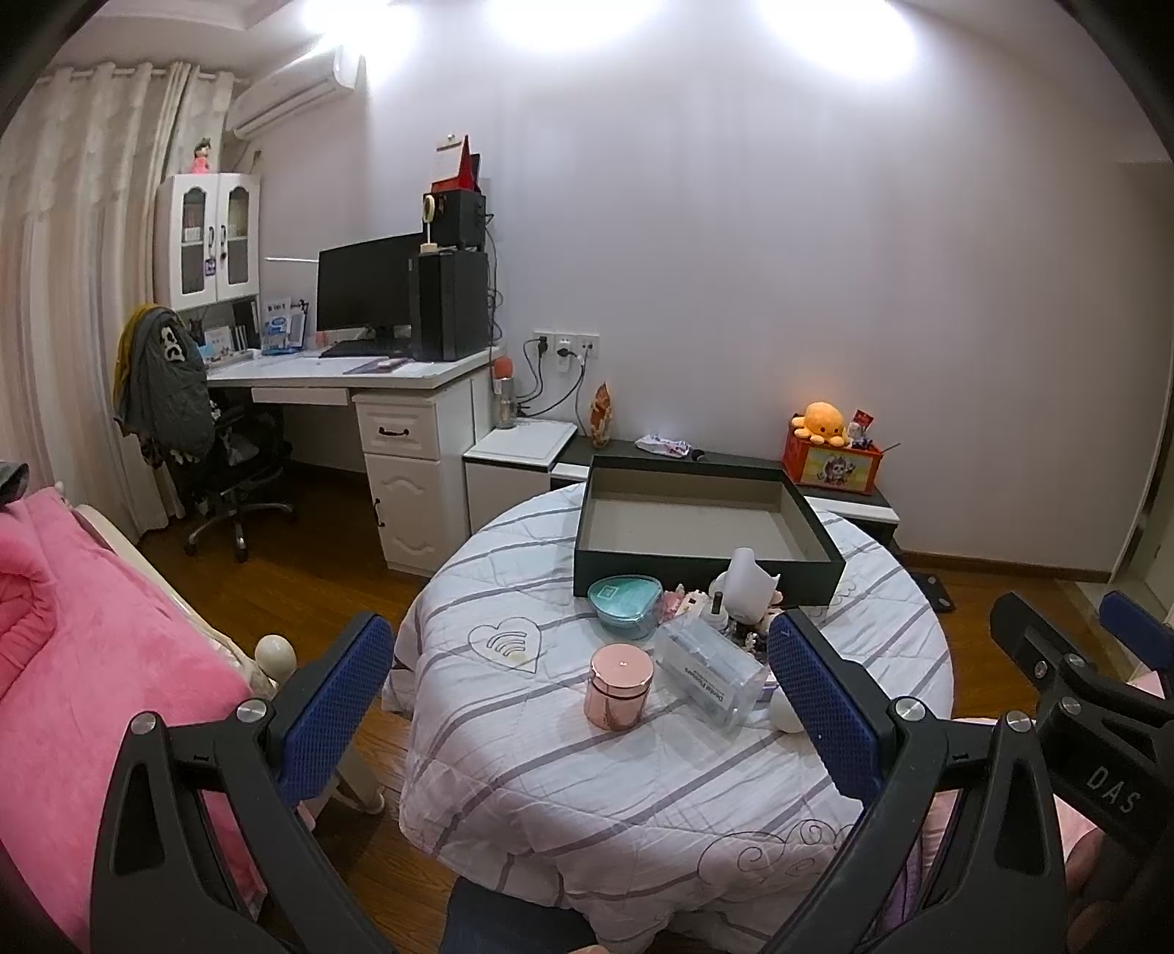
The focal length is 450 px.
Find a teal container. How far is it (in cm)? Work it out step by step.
Pixel: (624, 602)
Edges: (590, 603), (659, 611)
Size in the image = sqrt((659 - 590)^2 + (611 - 603)^2) = 69 px
Physical size: about 6.3 cm
Depth = focal length * physical size / size in the image = 450 * 6.3 / 69 = 41.1 cm
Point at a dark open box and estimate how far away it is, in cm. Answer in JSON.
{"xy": [705, 516], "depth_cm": 58.4}
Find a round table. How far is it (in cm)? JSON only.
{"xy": [558, 771], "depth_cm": 26.3}
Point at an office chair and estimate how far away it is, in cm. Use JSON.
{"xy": [221, 455], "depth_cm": 139.4}
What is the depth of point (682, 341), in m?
1.526
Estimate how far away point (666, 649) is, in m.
0.322
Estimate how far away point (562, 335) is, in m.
1.609
